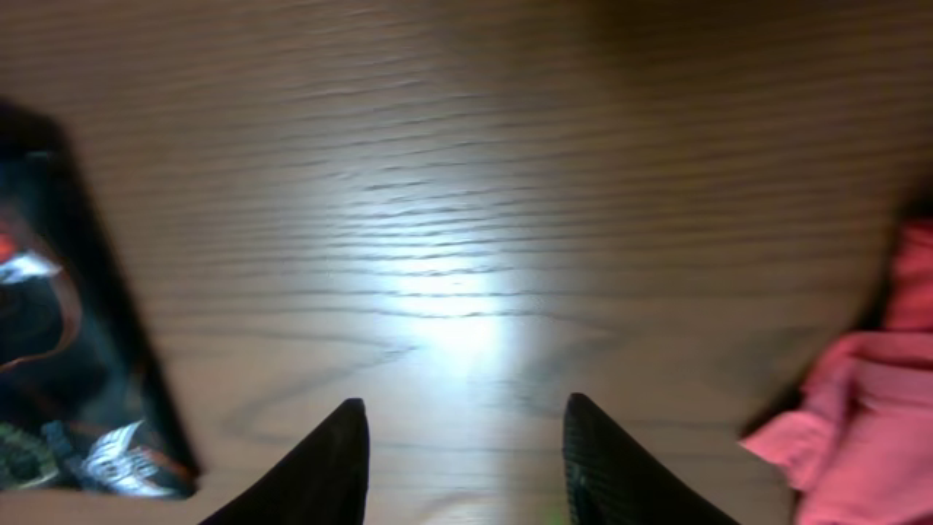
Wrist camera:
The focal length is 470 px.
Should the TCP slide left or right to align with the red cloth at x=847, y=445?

right

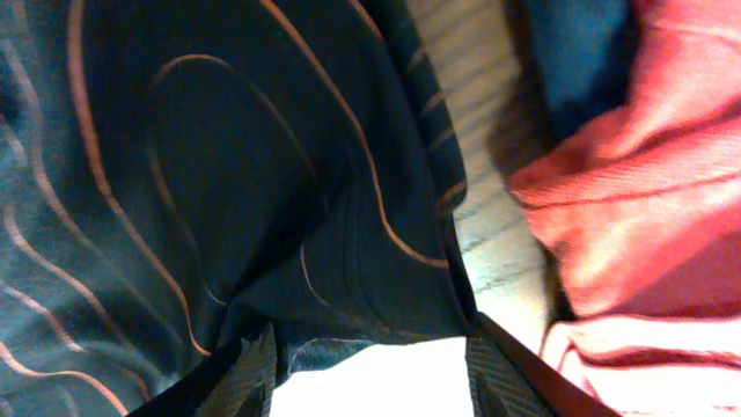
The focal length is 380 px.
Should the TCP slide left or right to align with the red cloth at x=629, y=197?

right

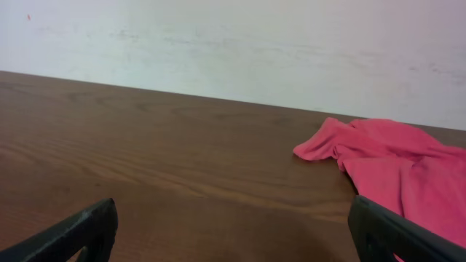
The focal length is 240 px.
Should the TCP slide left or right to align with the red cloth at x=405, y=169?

right

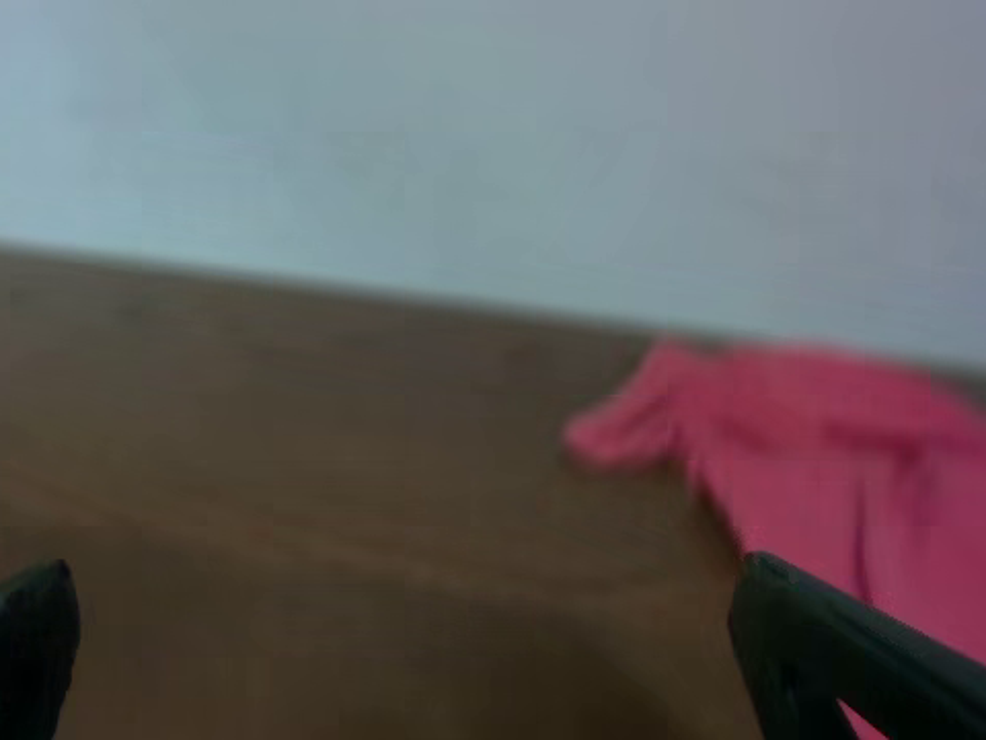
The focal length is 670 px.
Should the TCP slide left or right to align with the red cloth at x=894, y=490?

right

